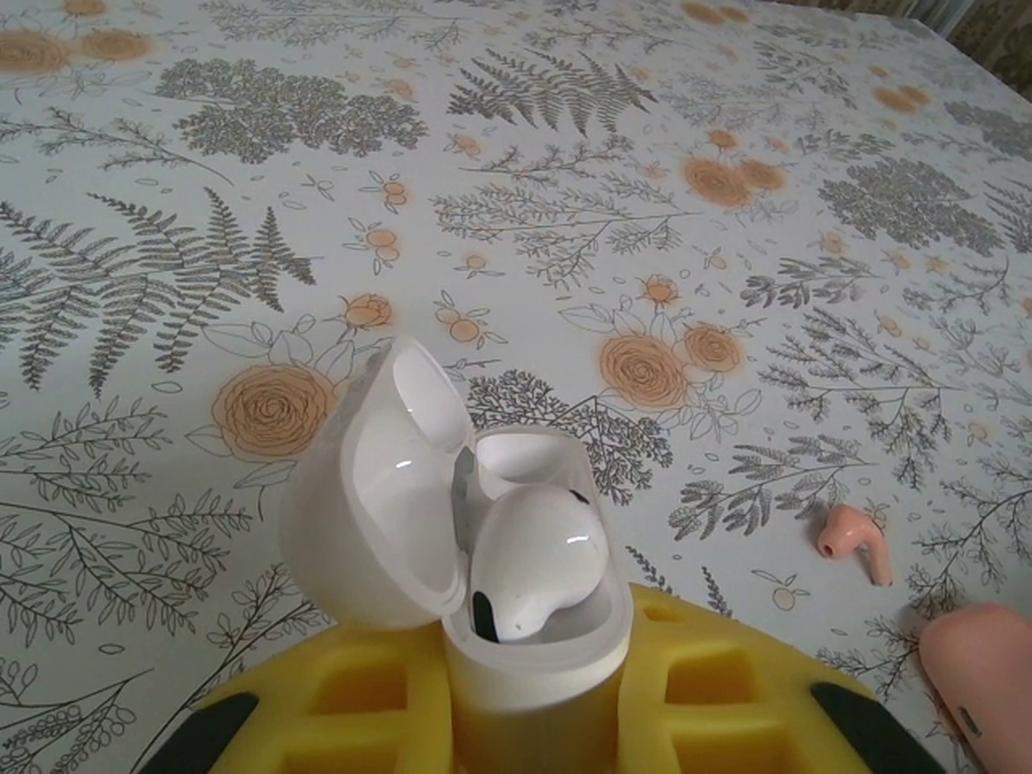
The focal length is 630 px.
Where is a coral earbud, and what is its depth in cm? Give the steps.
Location: (855, 542)
Edges: (824, 522), (889, 558)
Size in the image = sqrt((889 - 824)^2 + (558 - 522)^2) = 74 px
Real size ≈ 2.6 cm
Distance = focal length * real size / size in the image = 630 * 2.6 / 74 = 22.1 cm
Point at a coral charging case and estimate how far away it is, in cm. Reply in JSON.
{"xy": [984, 678], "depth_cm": 20.0}
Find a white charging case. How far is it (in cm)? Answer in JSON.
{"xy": [484, 645], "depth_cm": 6.3}
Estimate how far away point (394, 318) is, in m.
0.253
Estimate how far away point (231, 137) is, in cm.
29.6
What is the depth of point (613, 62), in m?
0.446
